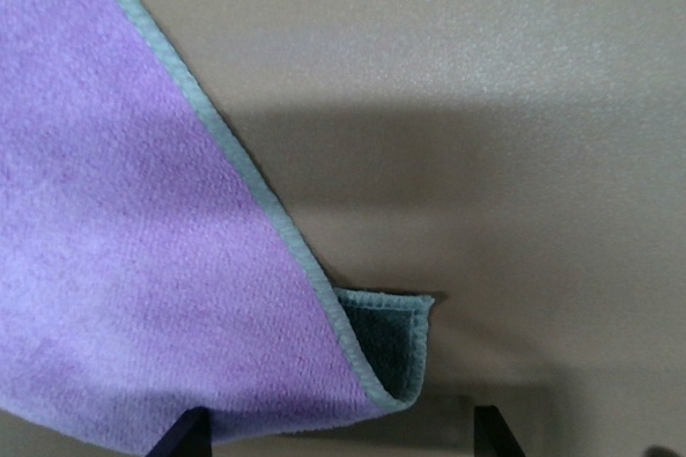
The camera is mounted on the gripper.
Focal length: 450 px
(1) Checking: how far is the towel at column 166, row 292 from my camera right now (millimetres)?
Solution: 146 millimeters.
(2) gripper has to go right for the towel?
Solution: No.
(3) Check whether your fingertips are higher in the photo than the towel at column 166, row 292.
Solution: No.
